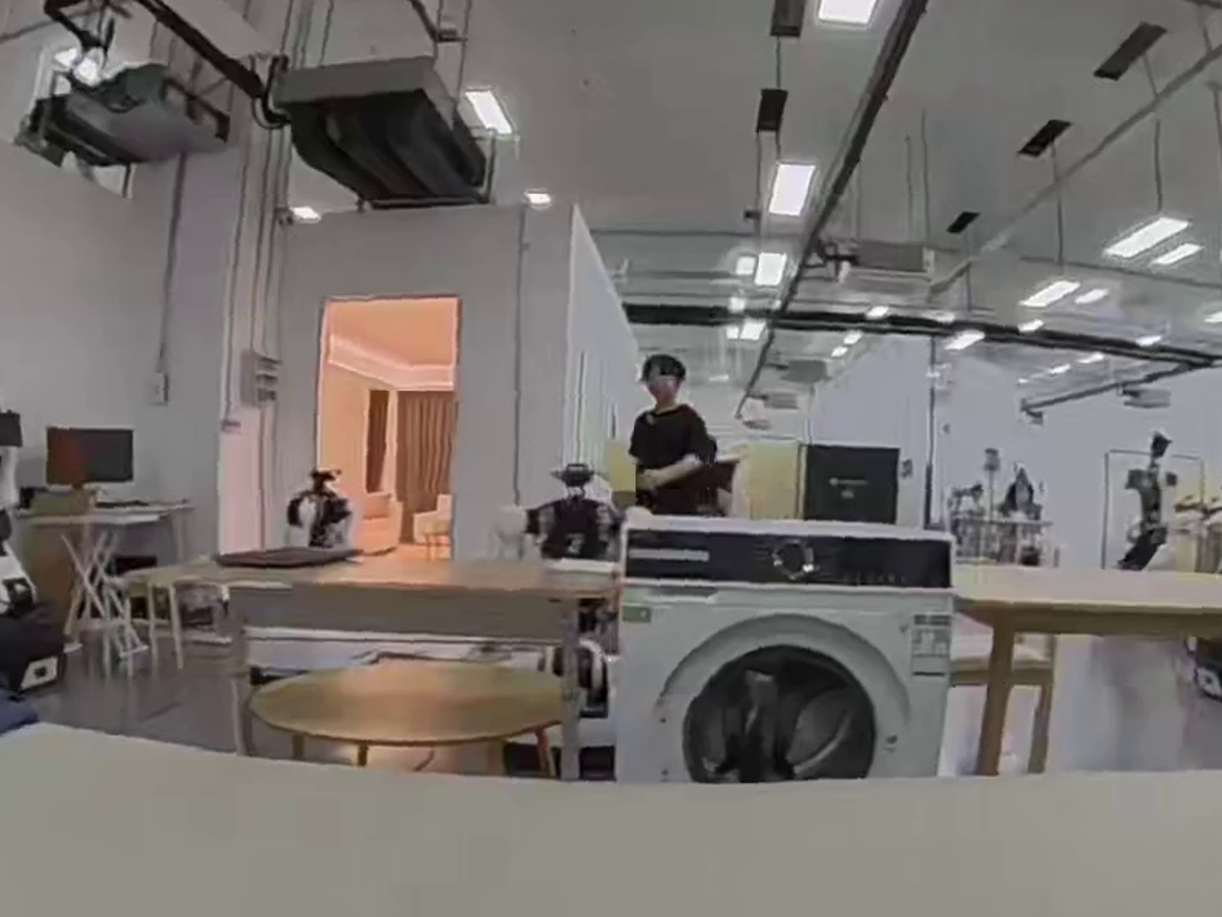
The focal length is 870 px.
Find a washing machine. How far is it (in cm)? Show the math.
Position in the image: (777, 650)
Edge pixels: (618, 645), (950, 663)
Size in the image = √((950 − 618)² + (663 − 645)²) = 332 px
Physical size ≈ 58.3 cm
Distance from the camera = focal length × physical size ÷ size in the image = 870 × 58.3 ÷ 332 = 152.8 cm
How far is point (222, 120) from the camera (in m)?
5.206
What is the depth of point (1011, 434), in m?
7.569
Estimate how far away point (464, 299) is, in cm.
627.2
